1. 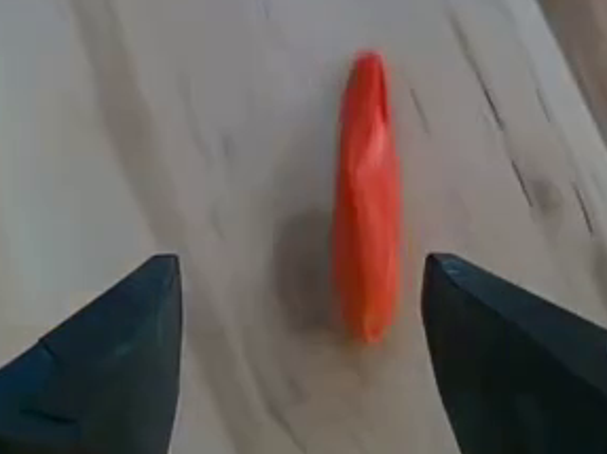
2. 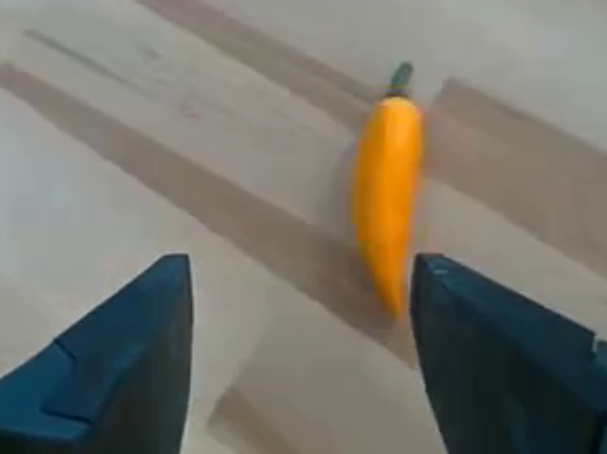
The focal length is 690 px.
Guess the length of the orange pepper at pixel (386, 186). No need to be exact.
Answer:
roughly 0.06 m
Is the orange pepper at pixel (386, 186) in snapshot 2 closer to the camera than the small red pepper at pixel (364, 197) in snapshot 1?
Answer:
no
